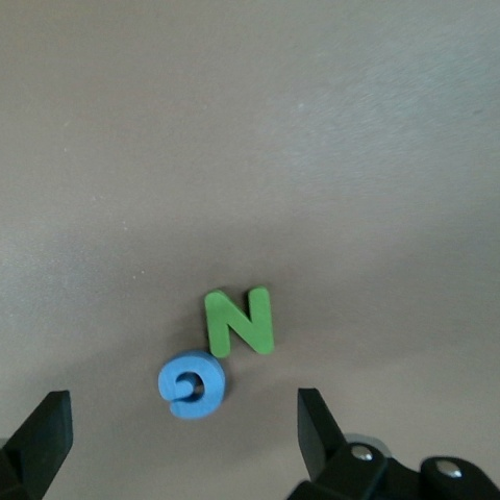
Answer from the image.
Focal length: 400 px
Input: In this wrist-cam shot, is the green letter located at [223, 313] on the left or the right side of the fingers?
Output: right
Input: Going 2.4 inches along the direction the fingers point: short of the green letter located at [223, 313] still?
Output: No
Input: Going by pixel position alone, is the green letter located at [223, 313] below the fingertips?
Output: No
